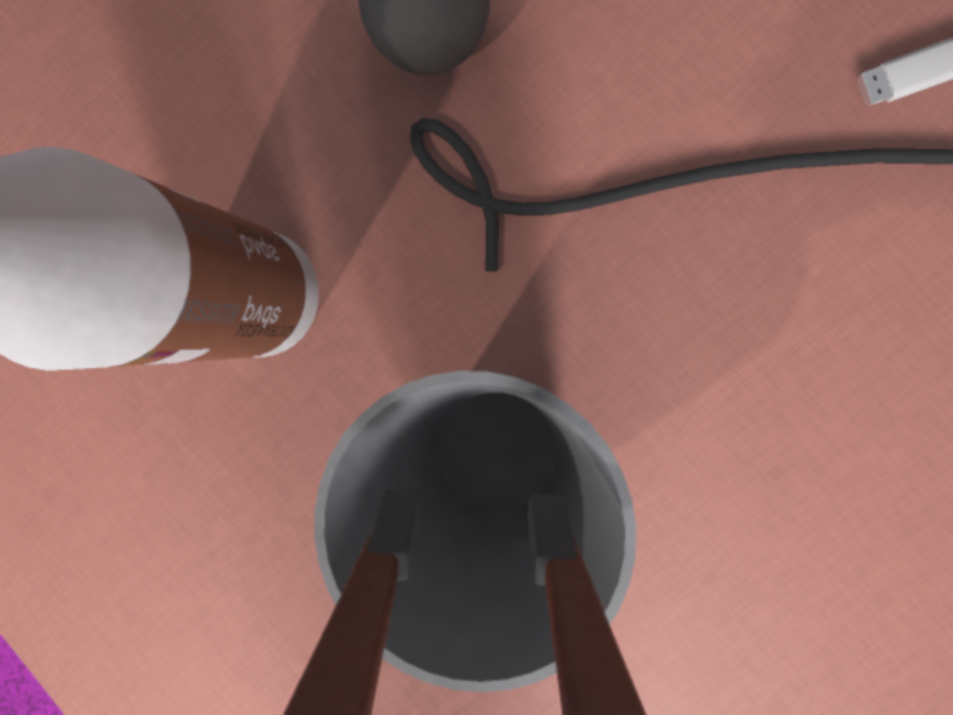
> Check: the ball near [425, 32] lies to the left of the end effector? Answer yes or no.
yes
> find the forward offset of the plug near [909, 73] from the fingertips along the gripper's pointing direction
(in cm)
13.8
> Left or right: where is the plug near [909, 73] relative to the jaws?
right
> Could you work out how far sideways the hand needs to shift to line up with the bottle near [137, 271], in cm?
left by 9.5
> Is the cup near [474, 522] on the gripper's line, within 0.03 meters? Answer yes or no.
no
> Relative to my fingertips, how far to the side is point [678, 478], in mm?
right by 95
